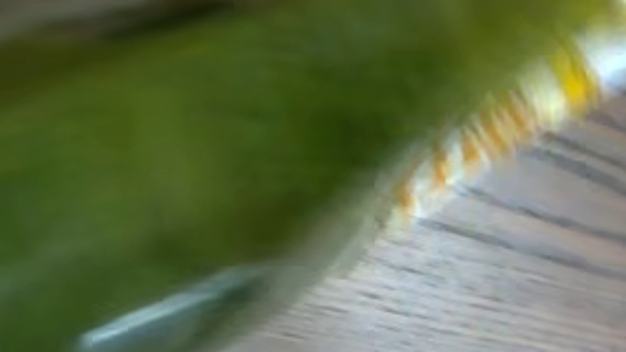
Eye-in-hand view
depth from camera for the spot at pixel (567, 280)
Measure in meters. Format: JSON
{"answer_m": 0.162}

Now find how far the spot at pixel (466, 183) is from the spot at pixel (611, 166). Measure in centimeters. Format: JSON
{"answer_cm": 3.0}

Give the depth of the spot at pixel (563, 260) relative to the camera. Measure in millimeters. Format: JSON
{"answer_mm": 157}

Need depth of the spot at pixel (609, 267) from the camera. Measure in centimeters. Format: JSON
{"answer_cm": 16.2}

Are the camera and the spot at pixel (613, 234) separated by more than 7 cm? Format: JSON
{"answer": true}

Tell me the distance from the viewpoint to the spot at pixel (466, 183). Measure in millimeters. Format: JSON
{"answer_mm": 136}

